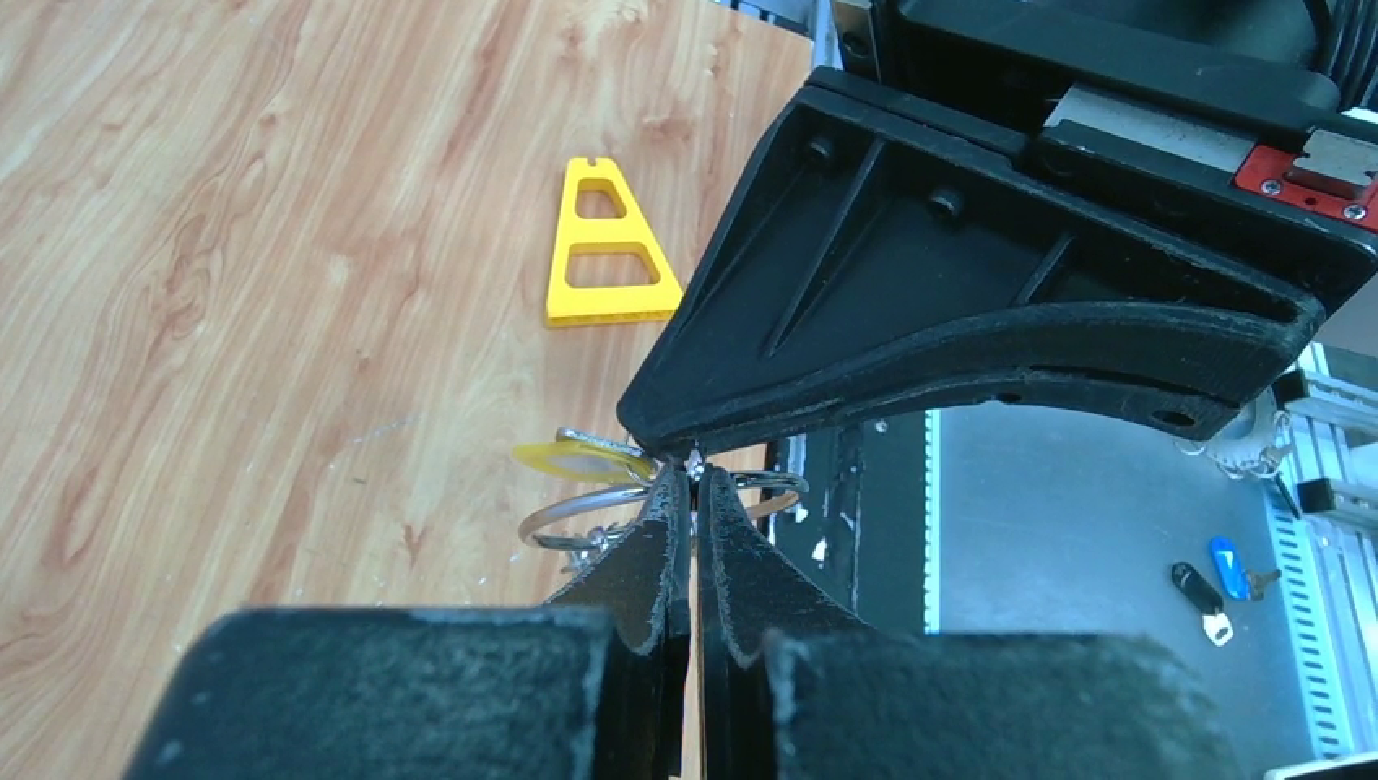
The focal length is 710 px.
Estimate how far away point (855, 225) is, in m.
0.14
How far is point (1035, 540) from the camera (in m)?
0.52
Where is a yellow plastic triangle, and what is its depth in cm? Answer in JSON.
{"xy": [585, 236], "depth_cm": 48.4}
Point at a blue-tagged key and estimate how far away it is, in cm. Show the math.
Pixel: (1222, 548)
Endpoints: (1220, 538), (1240, 598)
Span in the image = sqrt((1240 - 1220)^2 + (598 - 538)^2) = 63 px
Physical span ≈ 4.8 cm
Depth = focal length * physical span / span in the image = 710 * 4.8 / 63 = 54.1 cm
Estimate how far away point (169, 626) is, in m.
0.35
